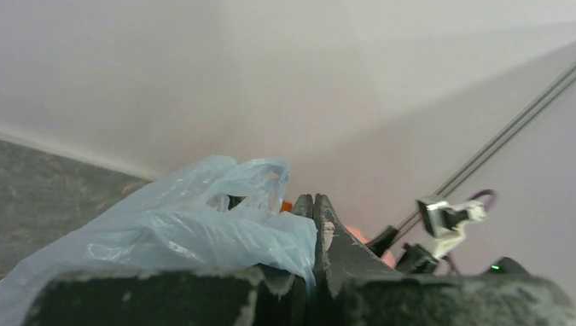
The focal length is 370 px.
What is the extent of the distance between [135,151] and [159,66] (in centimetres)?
21.8

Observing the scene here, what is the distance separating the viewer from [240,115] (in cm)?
84.3

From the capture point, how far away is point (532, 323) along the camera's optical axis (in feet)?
0.095

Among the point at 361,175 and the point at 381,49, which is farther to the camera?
the point at 361,175

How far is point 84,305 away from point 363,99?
877mm

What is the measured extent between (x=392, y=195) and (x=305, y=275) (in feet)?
3.585

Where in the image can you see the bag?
(172, 229)

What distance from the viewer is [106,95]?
2.487 feet

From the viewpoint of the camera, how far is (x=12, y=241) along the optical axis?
0.634 meters

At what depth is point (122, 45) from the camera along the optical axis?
70.1cm

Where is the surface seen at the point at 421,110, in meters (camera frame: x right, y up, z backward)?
(0.342, 0.135, -0.920)

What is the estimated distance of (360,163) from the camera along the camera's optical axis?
39.53 inches

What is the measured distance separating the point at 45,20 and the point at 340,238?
74.8cm

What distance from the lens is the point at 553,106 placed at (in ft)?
3.006

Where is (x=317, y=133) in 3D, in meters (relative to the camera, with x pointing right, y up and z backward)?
(0.075, 0.073, -0.912)

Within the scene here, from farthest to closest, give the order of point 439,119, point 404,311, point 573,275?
point 439,119
point 573,275
point 404,311

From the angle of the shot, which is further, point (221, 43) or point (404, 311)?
point (221, 43)

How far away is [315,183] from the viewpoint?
102.3 cm
